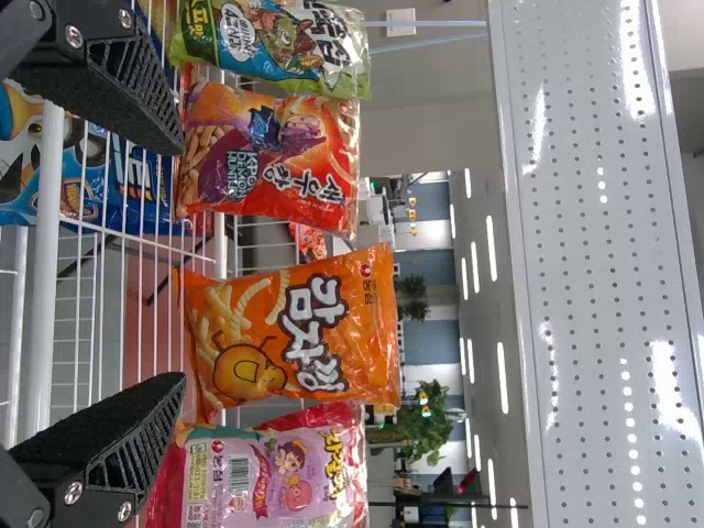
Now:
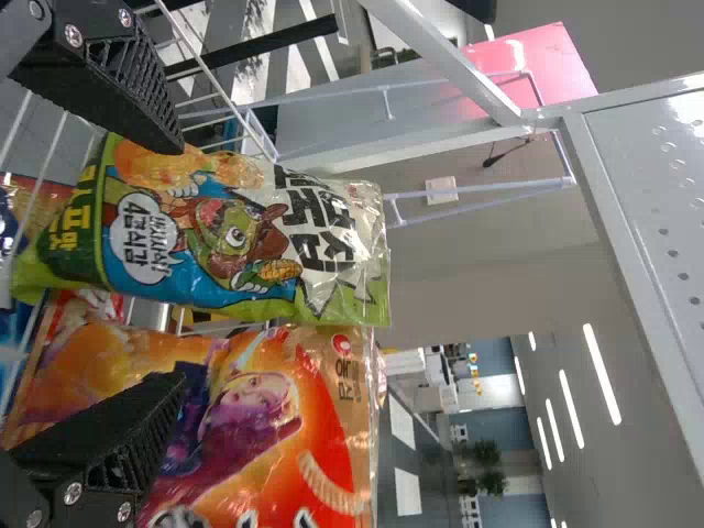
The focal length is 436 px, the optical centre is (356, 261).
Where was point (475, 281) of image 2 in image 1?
[422, 116]
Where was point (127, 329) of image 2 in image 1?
[232, 87]
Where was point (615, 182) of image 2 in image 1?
[505, 25]
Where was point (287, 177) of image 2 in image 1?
[309, 1]
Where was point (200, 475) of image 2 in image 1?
[284, 153]
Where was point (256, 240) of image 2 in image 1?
[297, 41]
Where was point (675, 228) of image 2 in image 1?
[529, 57]
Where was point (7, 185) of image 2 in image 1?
out of view
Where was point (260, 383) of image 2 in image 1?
[305, 119]
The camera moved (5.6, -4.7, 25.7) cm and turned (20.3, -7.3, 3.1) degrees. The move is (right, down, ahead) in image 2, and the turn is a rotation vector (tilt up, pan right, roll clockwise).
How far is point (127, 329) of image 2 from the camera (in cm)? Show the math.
In image 1: (232, 87)
Lens distortion: small
Without the rotation = (232, 87) rotated by (-20.3, 7.3, -3.1) degrees = (293, 257)
Disparity in x = 293 − 127 = 166 px
Pixels from centre = 293 − 356 = -63 px
Depth = (focal length × move right − pixels from centre × move ahead) ÷ disparity = (436 × 5.6 − (-63) × 25.7) ÷ 166 = (2441.6 − (-1619.1)) ÷ 166 = 4060.7 ÷ 166 = 24.5 cm
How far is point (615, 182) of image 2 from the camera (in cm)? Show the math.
In image 1: (505, 25)
Lens distortion: small
Without the rotation = (505, 25) rotated by (-20.3, 7.3, -3.1) degrees = (540, 184)
Disparity in x = 540 − 615 = -75 px
Pixels from centre = 540 − 356 = 184 px
Depth = (focal length × move right − pixels from centre × move ahead) ÷ disparity = (436 × 5.6 − 184 × 25.7) ÷ (-75) = (2441.6 − 4728.8) ÷ (-75) = -2287.2 ÷ (-75) = 30.5 cm
